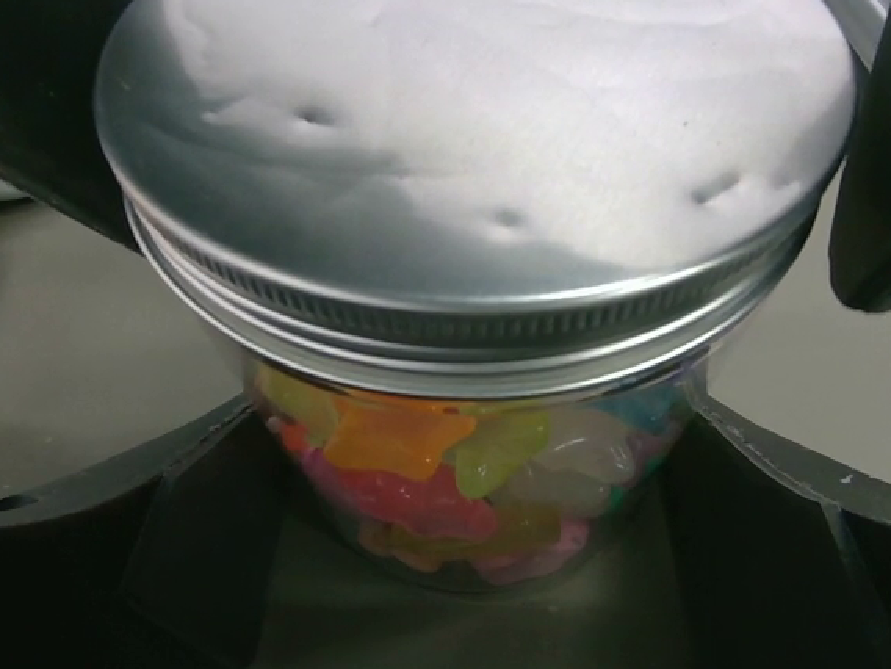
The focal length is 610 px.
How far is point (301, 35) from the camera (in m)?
0.068
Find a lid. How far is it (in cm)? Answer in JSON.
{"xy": [458, 154], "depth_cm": 5.7}
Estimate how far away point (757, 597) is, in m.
0.089
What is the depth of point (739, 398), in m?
0.153
